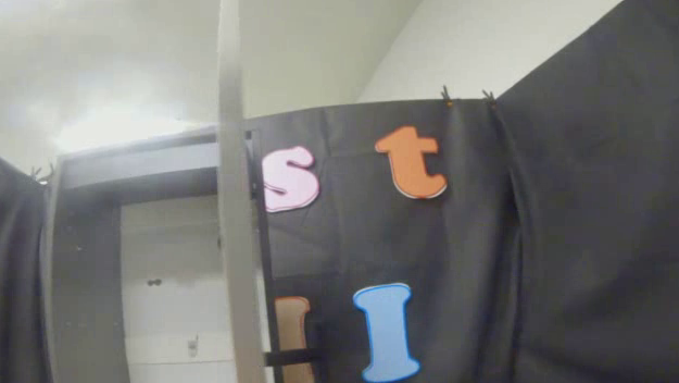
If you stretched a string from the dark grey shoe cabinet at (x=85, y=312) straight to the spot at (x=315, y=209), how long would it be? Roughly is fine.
70 centimetres.

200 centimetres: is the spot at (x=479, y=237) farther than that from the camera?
No.

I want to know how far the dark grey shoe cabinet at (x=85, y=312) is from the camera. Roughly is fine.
50 centimetres.

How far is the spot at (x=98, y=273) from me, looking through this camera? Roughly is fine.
58 centimetres.

